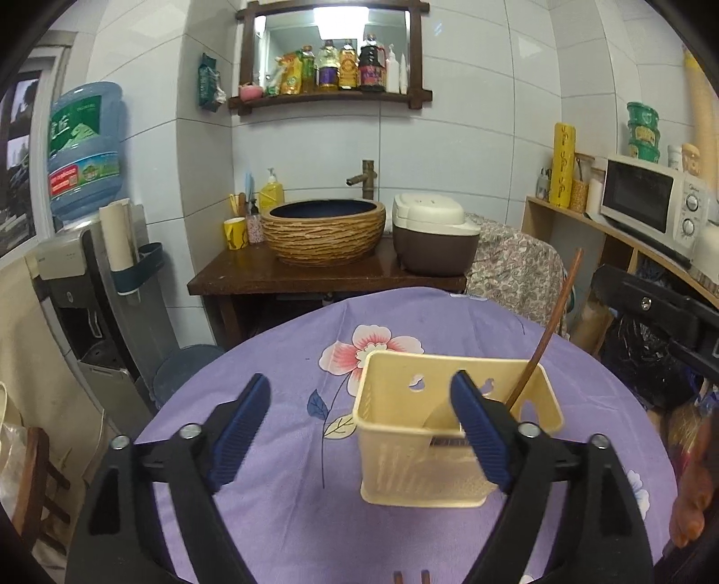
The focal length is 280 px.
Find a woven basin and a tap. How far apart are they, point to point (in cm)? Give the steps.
Woven basin: pixel (323, 232), depth ≈ 66.5 cm
Tap: pixel (368, 175), depth ≈ 90.9 cm
Difference across the image ≈ 30.0 cm
Depth difference = 90.9 − 66.5 = 24.4 cm
Total distance = √(difference across the image² + depth difference²) = √(30.0² + 24.4²) = 38.7 cm
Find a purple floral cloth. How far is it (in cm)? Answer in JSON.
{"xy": [300, 524], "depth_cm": 19.9}
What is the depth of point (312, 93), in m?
0.74
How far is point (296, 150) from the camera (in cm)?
92.8
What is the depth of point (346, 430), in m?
0.30
